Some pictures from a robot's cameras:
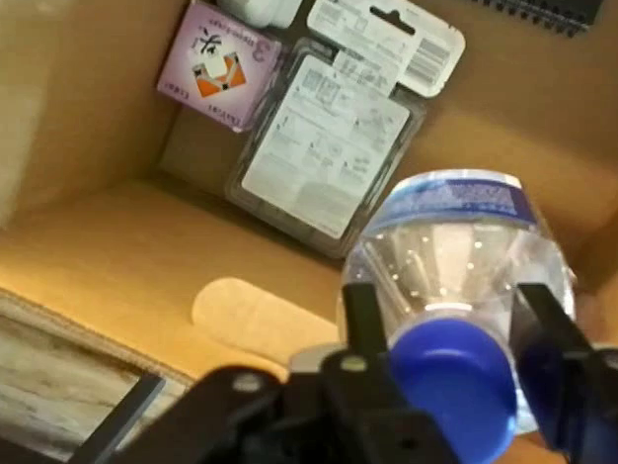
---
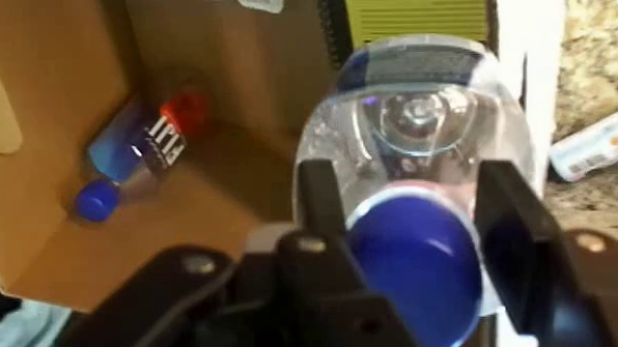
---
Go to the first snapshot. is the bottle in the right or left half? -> right
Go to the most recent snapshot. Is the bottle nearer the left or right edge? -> left
